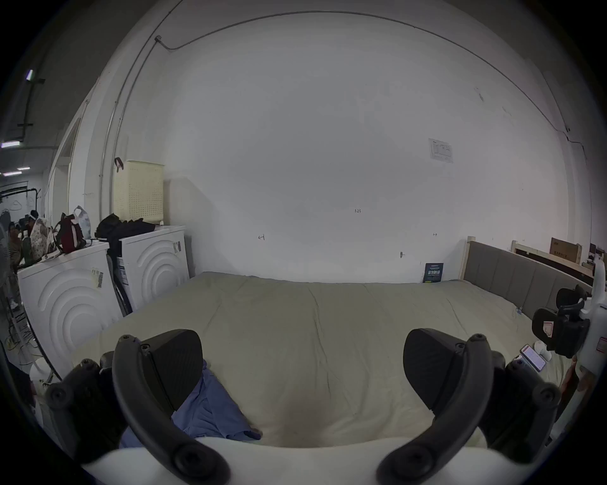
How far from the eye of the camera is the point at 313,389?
14.74 inches

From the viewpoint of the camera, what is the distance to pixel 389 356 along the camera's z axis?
0.471 m

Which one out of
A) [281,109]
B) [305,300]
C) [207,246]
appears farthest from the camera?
[207,246]

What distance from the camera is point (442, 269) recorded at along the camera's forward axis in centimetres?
111.6

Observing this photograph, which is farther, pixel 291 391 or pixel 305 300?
pixel 305 300

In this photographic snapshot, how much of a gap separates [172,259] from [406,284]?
1593 mm

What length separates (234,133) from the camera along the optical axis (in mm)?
1105

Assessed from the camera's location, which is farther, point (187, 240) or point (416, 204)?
point (187, 240)

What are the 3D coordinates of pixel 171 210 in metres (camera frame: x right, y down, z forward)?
(-1.137, -0.285, 1.261)

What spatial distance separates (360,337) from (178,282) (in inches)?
47.87

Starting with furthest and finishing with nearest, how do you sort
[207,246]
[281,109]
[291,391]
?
[207,246], [281,109], [291,391]

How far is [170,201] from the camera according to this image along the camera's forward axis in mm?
1250

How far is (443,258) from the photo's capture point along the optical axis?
110.3 centimetres

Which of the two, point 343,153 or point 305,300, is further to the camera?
point 343,153

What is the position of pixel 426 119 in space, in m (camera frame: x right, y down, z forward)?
(0.929, -0.936, 0.935)

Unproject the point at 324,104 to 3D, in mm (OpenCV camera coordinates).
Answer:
(147, -970, 1010)

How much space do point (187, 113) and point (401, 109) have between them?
5.762ft

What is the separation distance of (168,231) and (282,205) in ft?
2.630

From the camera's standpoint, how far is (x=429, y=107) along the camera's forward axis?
0.906 metres

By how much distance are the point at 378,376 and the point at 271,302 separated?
589 millimetres

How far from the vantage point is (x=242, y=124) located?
42.83 inches

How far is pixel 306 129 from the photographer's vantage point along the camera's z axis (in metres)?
1.060

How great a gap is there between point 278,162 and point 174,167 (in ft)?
3.135
